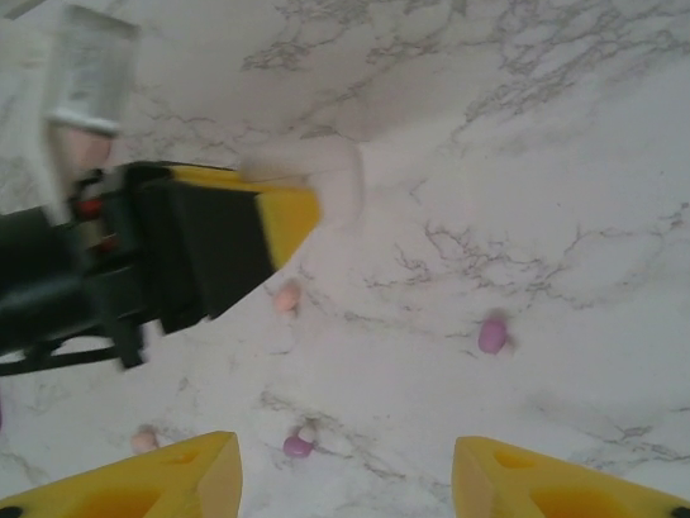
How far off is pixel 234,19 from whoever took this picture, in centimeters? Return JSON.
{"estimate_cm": 42.7}

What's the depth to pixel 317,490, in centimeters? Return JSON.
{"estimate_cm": 35.7}

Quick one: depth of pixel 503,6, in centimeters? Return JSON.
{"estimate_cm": 32.3}

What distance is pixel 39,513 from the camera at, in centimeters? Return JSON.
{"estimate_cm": 6.2}

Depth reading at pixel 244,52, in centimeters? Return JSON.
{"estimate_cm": 41.9}

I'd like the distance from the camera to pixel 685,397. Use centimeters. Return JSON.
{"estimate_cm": 26.2}

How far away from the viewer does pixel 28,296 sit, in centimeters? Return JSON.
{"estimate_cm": 18.8}

